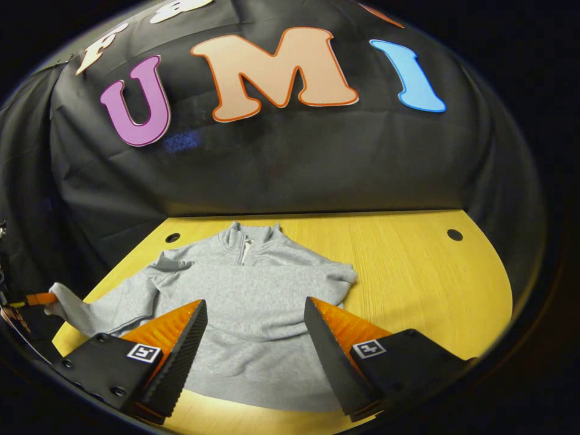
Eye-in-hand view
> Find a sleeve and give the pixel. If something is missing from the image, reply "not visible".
[109, 308]
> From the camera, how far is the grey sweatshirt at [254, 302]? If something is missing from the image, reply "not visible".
281 millimeters
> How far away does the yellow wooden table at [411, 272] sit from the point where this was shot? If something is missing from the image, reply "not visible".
321 millimeters
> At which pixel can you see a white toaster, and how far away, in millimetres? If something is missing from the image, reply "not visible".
not visible
